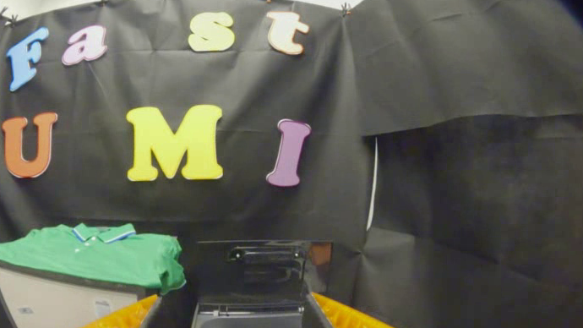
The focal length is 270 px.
(1) How much further from the lens than the pale cabinet located at [62, 304] is the point at [153, 154]? I need it in inches. A rough figure will do.
Solution: 25
(2) Which has more distance from the camera: the point at [49, 143] or the point at [28, 283]?
Solution: point at [49, 143]
(3) Estimate the camera's range to the point at [341, 80]. I need it in inches. A rough figure will do.
Solution: 44
(4) If you stretched a string from the point at [153, 154] straight to the pale cabinet located at [62, 304], how long would it be? I need it in inches. A rough figure will do.
Solution: 29
(5) Between the point at [106, 30] and the point at [28, 283], how far is it? I need it in inches. A rough figure will do.
Solution: 44
(6) Kindly provide the distance between the point at [306, 122] and the point at [49, 143]. I need it in inches. A rough figure will do.
Solution: 42
(7) Say the depth of the point at [386, 68]. I need it in inches. A rough figure will do.
Solution: 35
(8) How much distance lies between the point at [341, 80] and the point at [386, 68], point to point? I need it in inches. A rough figure will do.
Solution: 10
